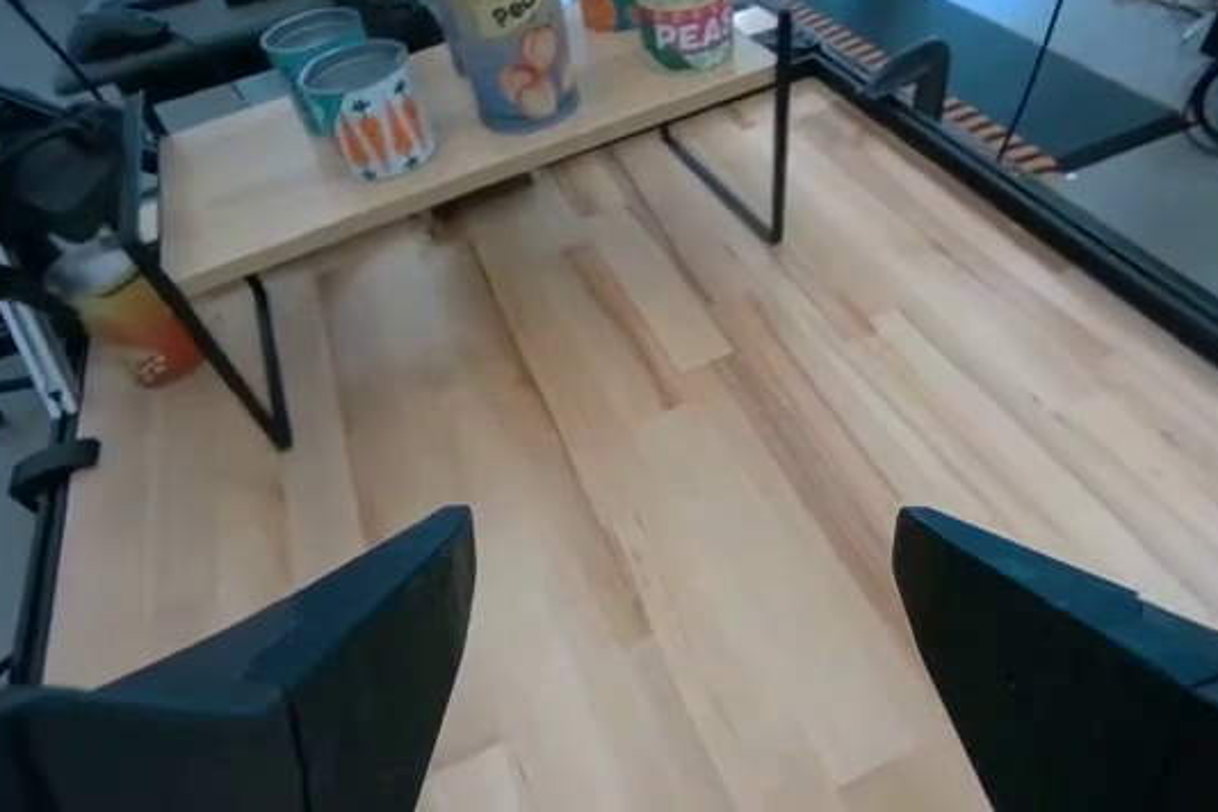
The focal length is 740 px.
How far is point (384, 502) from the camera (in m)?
0.48
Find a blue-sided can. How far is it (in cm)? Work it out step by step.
Pixel: (354, 80)
Opposite edges: (347, 48), (389, 176)
Size in pixels = √((389 − 347)² + (176 − 48)²) = 135 px
Real size ≈ 8.0 cm
Distance = focal length × real size / size in pixels = 740 × 8.0 / 135 = 43.9 cm
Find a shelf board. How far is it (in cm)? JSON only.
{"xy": [263, 199], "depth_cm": 45.4}
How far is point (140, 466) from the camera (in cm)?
53.0
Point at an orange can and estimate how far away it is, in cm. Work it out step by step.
Pixel: (126, 320)
Opposite edges: (72, 251), (176, 378)
Size in pixels = √((176 − 72)² + (378 − 251)²) = 164 px
Real size ≈ 11.9 cm
Distance = focal length × real size / size in pixels = 740 × 11.9 / 164 = 53.7 cm
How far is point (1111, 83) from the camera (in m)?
2.21
